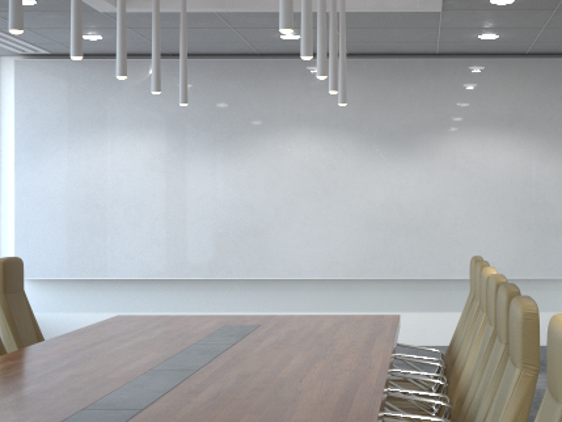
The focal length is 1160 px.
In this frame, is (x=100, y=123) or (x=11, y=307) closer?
(x=11, y=307)

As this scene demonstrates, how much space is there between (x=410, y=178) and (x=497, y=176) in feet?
3.18

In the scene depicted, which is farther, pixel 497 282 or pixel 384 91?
pixel 384 91

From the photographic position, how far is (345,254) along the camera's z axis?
13026 mm

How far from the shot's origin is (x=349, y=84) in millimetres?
13018

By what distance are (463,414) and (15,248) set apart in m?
8.54

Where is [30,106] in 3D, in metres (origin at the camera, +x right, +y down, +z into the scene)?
(-2.78, -1.17, 13.45)

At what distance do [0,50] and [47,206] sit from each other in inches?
70.2

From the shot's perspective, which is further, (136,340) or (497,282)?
(136,340)

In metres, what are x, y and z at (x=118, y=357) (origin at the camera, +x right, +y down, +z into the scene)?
(-0.94, 0.85, 6.94)

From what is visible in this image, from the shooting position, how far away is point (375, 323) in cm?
876

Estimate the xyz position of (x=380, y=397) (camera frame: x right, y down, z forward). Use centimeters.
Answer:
(45, 85, 529)

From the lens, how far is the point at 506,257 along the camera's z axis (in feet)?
42.0

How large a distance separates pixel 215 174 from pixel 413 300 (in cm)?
264

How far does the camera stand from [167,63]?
13260 millimetres

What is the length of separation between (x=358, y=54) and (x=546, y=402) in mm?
9592

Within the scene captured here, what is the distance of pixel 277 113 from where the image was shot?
13.1 m

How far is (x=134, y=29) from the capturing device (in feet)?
37.8

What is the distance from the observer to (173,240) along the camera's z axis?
13.3 meters

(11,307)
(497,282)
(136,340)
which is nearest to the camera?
(497,282)

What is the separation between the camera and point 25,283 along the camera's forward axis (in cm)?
1368

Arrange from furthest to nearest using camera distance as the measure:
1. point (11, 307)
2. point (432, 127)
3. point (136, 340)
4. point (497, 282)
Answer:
point (432, 127) > point (11, 307) > point (136, 340) > point (497, 282)

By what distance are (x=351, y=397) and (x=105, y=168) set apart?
8.46 meters
